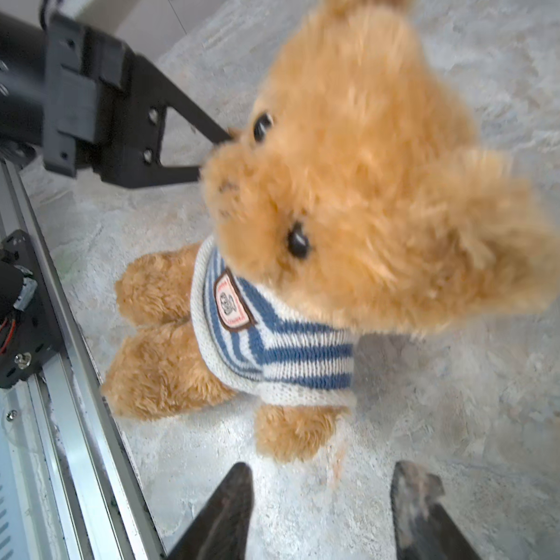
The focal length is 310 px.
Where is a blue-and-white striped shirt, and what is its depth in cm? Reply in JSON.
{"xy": [271, 339], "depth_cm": 16.3}
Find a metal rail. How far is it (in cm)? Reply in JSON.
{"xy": [65, 306], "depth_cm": 35.4}
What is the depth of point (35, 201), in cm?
44.4
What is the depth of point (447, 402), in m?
0.22
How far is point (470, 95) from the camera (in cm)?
31.3
